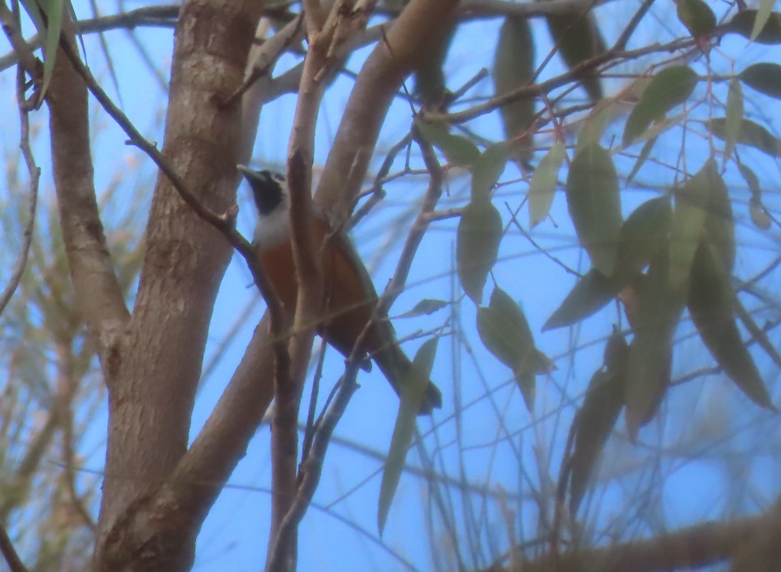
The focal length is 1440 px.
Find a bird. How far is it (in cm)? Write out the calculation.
Pixel: (337, 284)
Endpoints: (237, 167), (429, 413)
Apparent size = √((429 − 237)² + (413 − 167)²) = 312 px
Physical size ≈ 20.2 cm
Distance = focal length × physical size / apparent size = 1440 × 20.2 / 312 = 93.2 cm
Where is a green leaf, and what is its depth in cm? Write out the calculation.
Pixel: (405, 425)
Endpoints: (380, 534), (430, 339)
Apparent size = √((430 − 380)² + (534 − 339)²) = 201 px
Physical size ≈ 10.0 cm
Distance = focal length × physical size / apparent size = 1440 × 10.0 / 201 = 71.6 cm
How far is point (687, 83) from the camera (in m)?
0.809
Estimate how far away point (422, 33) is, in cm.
102.0
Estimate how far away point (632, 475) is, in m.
0.629
